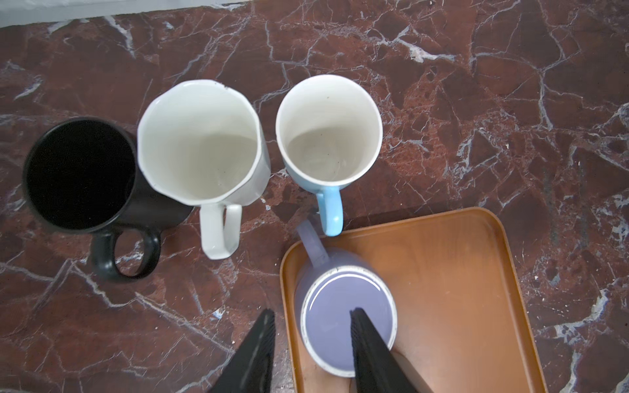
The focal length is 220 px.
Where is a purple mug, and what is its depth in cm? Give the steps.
Pixel: (339, 284)
Endpoints: (297, 322), (370, 267)
Size in pixels = √((370 - 297)² + (322 - 267)²) = 91 px
Actual size ≈ 6.7 cm
Distance = focal length × actual size / size in pixels = 220 × 6.7 / 91 = 16.2 cm
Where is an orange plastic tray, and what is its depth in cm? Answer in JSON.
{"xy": [440, 258], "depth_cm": 26.4}
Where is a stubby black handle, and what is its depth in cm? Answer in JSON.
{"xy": [103, 240], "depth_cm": 17.2}
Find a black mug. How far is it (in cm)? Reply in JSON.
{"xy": [88, 191], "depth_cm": 20.1}
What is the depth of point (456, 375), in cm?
24.8
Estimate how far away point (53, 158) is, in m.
0.172
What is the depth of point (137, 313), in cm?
23.8
